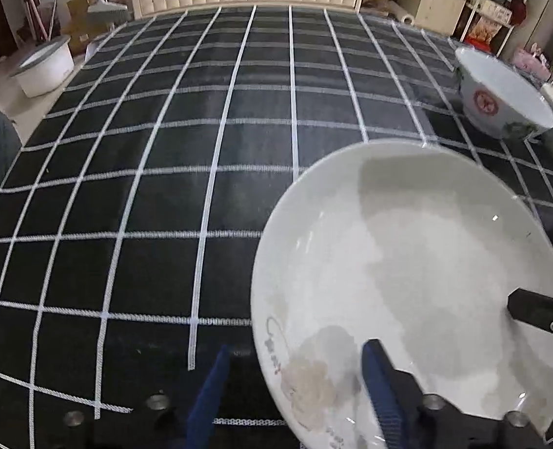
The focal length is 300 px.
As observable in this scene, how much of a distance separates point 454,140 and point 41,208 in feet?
1.045

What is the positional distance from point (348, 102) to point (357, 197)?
0.119 metres

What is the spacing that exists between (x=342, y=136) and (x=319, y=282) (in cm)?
11.7

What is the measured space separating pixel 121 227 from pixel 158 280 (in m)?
0.043

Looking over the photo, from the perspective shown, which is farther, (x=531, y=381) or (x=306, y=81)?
(x=306, y=81)

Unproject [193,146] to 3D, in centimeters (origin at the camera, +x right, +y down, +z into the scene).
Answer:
(-5.4, -5.3, 18.8)

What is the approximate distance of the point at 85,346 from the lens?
0.119m

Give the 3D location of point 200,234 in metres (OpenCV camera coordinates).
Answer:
(-0.040, 0.005, 0.154)

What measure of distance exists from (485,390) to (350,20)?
437 mm

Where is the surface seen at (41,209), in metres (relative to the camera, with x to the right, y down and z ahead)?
(-0.166, -0.017, 0.162)

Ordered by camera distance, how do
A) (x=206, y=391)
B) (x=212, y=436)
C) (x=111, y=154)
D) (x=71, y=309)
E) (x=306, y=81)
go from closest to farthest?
(x=206, y=391)
(x=212, y=436)
(x=71, y=309)
(x=111, y=154)
(x=306, y=81)

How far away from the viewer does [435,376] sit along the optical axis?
111 mm

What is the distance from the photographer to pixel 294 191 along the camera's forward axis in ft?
0.419

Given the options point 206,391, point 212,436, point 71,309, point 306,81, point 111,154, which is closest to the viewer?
point 206,391

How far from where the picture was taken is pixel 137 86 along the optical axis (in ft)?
0.761

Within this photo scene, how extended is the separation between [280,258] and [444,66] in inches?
13.34

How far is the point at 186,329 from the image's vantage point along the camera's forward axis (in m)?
0.127

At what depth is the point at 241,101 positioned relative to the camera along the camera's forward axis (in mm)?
215

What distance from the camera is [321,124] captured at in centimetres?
20.3

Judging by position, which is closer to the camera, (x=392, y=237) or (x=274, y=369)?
(x=274, y=369)

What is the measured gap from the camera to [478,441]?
0.050 m

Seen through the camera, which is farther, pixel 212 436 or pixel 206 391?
pixel 212 436

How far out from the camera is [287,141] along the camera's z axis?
19.2 cm
